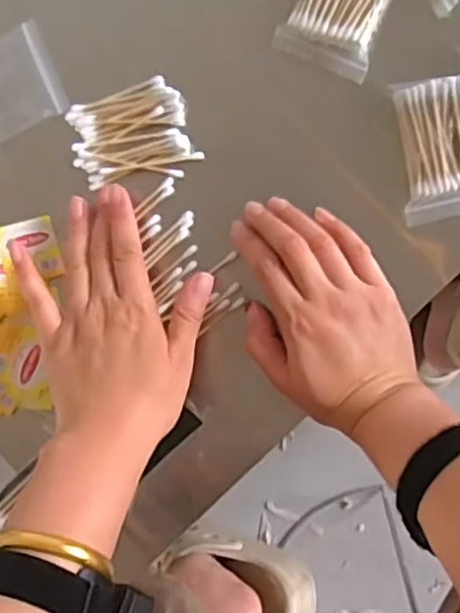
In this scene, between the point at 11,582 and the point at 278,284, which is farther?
the point at 278,284

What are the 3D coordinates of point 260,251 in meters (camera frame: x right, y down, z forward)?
(0.020, -0.036, 0.440)

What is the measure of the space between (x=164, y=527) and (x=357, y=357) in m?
0.184

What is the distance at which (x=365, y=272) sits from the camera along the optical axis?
1.432 ft

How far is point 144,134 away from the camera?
466 mm

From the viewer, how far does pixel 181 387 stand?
0.427m

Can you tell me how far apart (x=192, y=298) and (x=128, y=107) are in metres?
0.141

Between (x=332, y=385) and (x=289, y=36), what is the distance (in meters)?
0.232

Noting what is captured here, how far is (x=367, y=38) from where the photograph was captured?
43.7cm

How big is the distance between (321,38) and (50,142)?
196mm

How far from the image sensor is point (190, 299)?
437mm

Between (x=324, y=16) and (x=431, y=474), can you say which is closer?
(x=431, y=474)

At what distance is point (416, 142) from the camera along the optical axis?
0.435 meters

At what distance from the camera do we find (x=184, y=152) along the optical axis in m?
0.465

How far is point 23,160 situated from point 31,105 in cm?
4.0

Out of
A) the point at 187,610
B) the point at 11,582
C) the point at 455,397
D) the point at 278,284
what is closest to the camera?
the point at 11,582

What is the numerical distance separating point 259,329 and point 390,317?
0.086 m

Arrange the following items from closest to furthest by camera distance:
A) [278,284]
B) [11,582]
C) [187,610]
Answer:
[11,582] → [278,284] → [187,610]

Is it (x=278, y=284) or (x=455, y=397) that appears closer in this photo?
(x=278, y=284)

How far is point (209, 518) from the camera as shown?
0.903m

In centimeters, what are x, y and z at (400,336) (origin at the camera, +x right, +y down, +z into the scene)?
(11.1, 2.0, 44.0)

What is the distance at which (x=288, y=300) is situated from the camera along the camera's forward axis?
0.427 m

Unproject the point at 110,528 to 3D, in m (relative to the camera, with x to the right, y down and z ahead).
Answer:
(-0.064, 0.119, 0.375)
